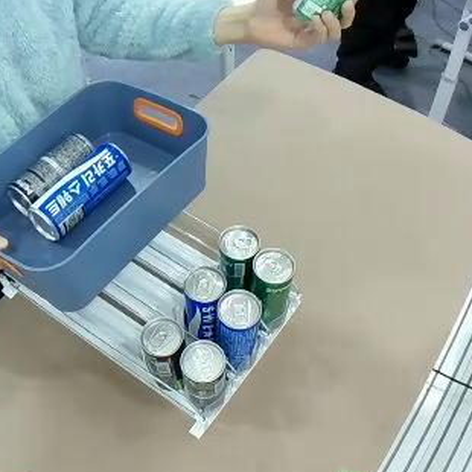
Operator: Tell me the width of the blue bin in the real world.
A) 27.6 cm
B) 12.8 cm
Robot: A) 27.6 cm
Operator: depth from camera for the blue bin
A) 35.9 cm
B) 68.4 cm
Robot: B) 68.4 cm
